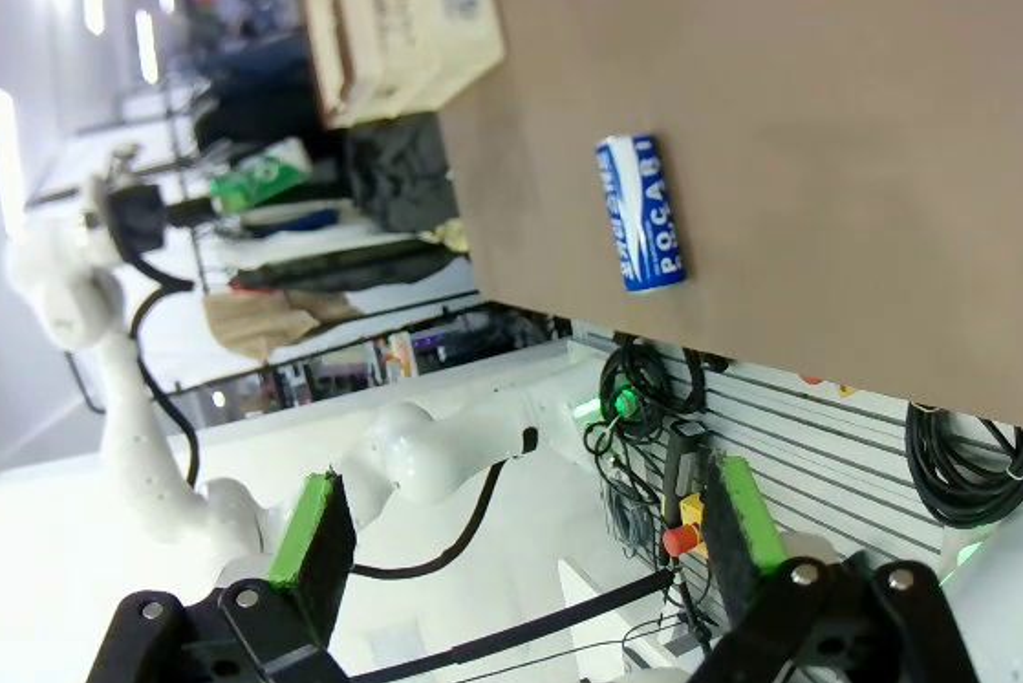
- breadth of the blue can at <650, 209>: 51mm
- max dimension of the blue can at <650, 209>: 130mm
